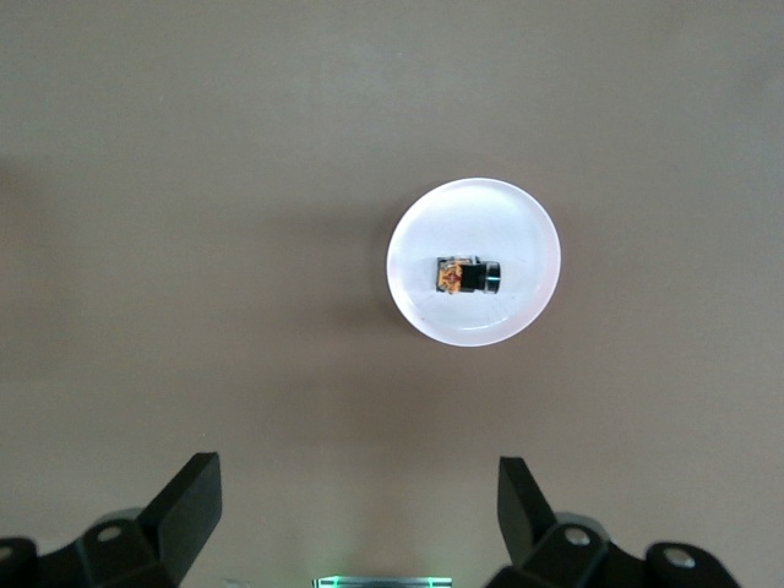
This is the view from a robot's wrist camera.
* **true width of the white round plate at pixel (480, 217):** 7.3 inches
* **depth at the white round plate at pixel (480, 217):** 19.8 inches
